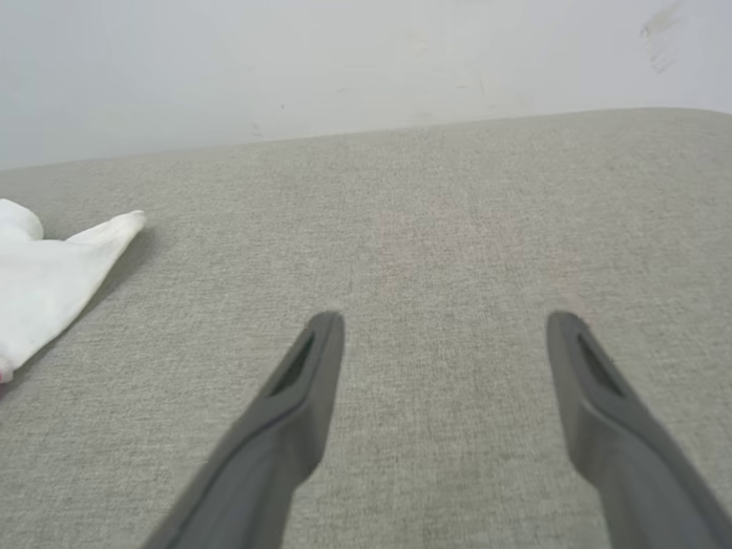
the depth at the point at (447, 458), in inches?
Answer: I'd estimate 6.7 inches.
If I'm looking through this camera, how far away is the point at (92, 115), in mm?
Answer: Roughly 639 millimeters.
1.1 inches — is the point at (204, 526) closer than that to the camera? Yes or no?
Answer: No
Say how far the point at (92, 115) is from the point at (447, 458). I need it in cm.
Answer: 62.7 centimeters
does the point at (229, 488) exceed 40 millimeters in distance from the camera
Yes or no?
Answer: Yes
